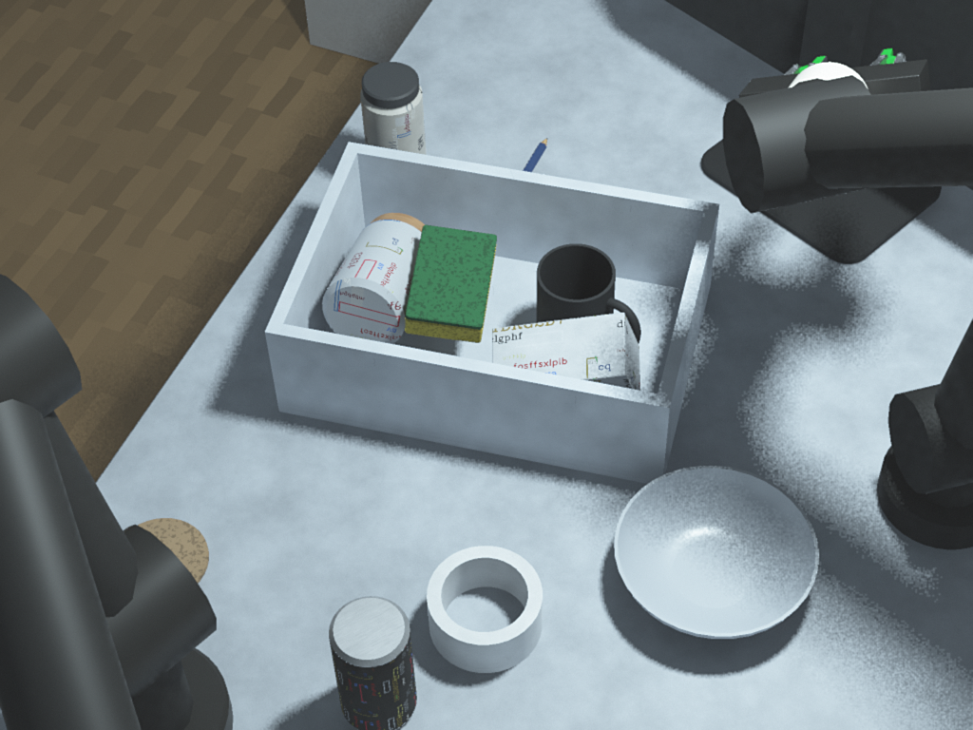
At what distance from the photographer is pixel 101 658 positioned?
1199 mm

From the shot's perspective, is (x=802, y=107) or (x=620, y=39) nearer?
(x=802, y=107)

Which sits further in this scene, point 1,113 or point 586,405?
point 1,113

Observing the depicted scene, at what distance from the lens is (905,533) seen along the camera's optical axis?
5.344 feet

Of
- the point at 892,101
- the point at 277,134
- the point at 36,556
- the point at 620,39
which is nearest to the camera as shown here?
the point at 36,556

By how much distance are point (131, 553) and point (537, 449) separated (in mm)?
456

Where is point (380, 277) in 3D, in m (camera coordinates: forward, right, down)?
(1.688, -0.100, -0.083)

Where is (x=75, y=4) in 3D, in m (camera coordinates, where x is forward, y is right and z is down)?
(3.421, -0.789, -0.692)

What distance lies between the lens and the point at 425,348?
1.785 m

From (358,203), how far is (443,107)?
0.230 m

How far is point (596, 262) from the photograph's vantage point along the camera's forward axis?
1739 mm

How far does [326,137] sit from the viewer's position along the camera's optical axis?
3172 millimetres

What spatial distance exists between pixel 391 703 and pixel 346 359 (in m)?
0.337

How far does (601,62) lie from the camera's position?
6.746 feet

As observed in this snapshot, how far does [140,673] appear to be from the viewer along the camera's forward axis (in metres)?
1.357

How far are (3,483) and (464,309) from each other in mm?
573

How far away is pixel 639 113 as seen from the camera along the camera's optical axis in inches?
78.75
